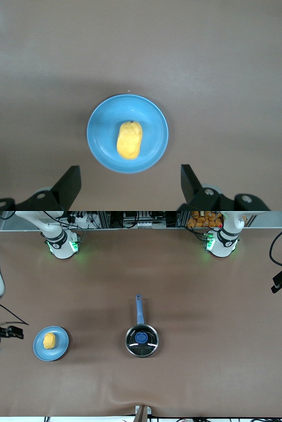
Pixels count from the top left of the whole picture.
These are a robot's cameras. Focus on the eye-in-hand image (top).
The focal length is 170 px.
Not the length, the width: how wide is the oval yellow potato at pixel (129,140)? Answer: 52 millimeters
How long is the oval yellow potato at pixel (129,140) at its longest point? Answer: 86 millimeters
